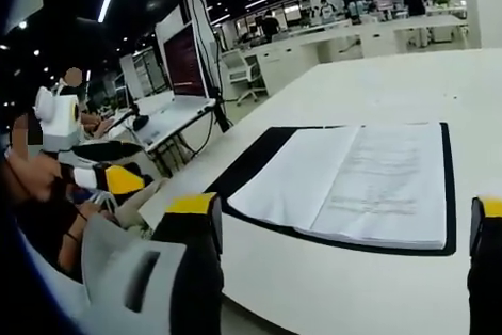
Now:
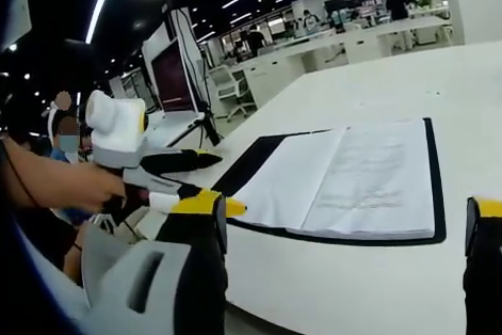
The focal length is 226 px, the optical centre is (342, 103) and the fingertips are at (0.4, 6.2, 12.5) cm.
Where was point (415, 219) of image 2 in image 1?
[428, 230]
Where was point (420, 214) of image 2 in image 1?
[432, 225]
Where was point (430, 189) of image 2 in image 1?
[443, 198]
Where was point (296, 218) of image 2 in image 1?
[306, 217]
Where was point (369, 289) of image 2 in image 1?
[376, 297]
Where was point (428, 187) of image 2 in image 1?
[442, 196]
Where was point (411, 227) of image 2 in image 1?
[423, 238]
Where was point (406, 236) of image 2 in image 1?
[417, 246]
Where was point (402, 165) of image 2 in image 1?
[417, 171]
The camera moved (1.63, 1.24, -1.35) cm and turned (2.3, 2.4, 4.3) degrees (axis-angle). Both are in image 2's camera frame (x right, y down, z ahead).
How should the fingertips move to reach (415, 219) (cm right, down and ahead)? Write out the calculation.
In image 1: (428, 230)
Lens distortion: too large to triangulate
Depth ≈ 24.9 cm
Right of the camera ≈ 9.4 cm
Down from the camera ≈ 14.8 cm
From the fingertips = (right, down, depth) − fingertips = (9.4, 14.8, 24.9) − (0.4, 6.2, 12.5) = (9.0, 8.6, 12.4) cm
If I closed now, would that point be between the fingertips? no
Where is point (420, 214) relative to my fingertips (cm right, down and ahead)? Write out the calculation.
In image 1: (432, 225)
Lens distortion: too large to triangulate
Depth ≈ 25.5 cm
Right of the camera ≈ 10.2 cm
Down from the camera ≈ 14.4 cm
From the fingertips = (right, down, depth) − fingertips = (10.2, 14.4, 25.5) − (0.4, 6.2, 12.5) = (9.8, 8.2, 13.0) cm
If I closed now, would that point be between the fingertips? no
